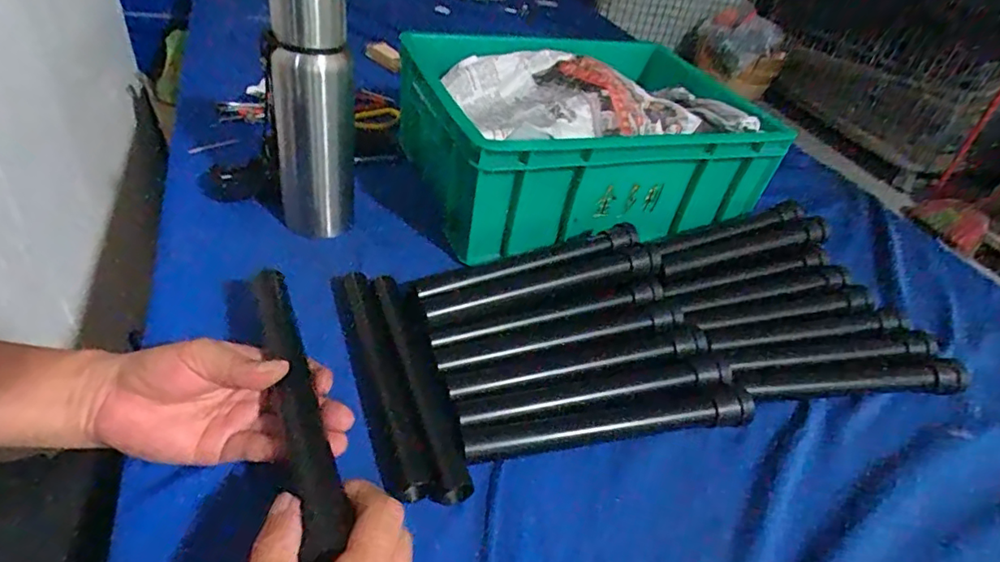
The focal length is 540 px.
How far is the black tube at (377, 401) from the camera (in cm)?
44.4
